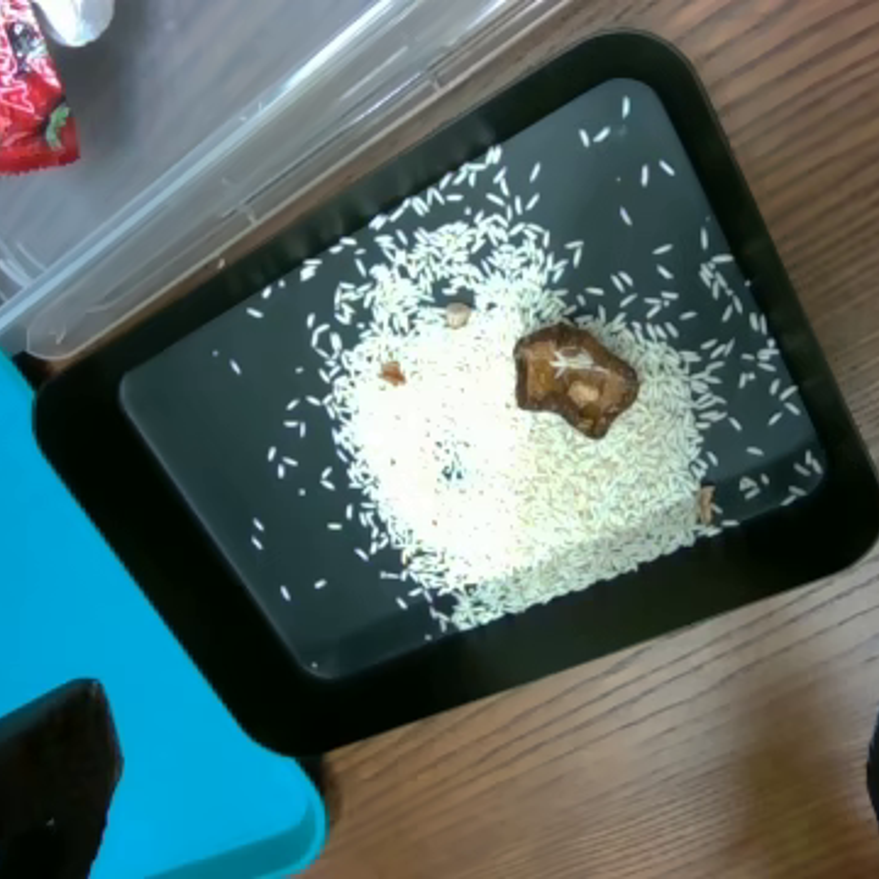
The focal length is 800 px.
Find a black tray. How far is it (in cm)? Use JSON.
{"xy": [308, 706], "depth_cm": 35.9}
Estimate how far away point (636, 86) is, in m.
0.258
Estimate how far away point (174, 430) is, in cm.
33.7
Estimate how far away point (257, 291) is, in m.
0.307
